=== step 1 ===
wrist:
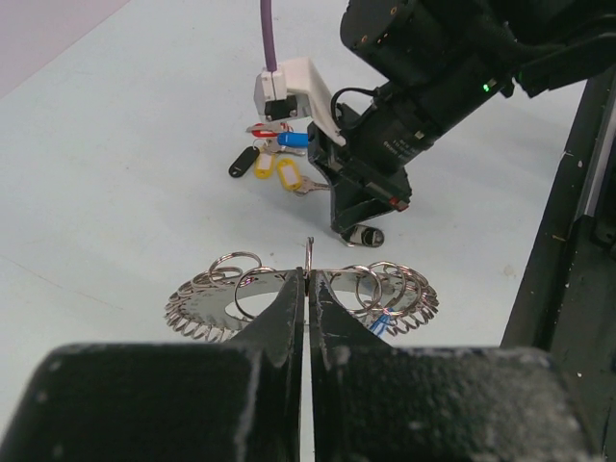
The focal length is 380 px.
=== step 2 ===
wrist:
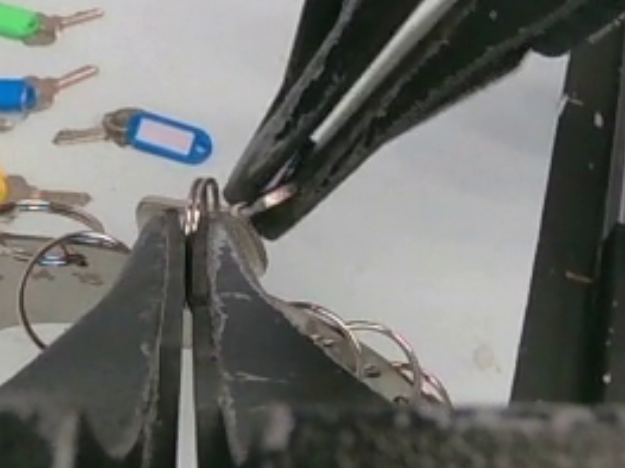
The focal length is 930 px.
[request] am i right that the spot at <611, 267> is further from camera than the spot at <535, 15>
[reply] Yep.
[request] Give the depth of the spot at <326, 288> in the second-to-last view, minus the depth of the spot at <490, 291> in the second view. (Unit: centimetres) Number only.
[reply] -37.3
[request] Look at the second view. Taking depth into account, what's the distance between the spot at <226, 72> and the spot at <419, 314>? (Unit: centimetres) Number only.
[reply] 17.9
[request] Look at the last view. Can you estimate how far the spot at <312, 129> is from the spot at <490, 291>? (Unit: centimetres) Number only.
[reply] 34.7
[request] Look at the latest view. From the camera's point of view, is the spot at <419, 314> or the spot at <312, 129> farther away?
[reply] spot at <419, 314>
